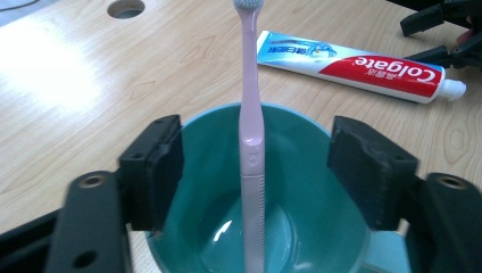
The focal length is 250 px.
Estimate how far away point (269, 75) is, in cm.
27.2
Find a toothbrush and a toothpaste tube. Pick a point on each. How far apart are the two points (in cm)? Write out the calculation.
Toothbrush: pixel (251, 127), depth ≈ 9.8 cm
Toothpaste tube: pixel (404, 79), depth ≈ 23.5 cm
Offset across the image ≈ 16.1 cm
Depth offset = 23.5 − 9.8 = 13.7 cm
Distance = √(offset across the image² + depth offset²) = √(16.1² + 13.7²) = 21.1 cm
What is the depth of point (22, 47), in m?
0.282
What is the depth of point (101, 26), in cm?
30.8
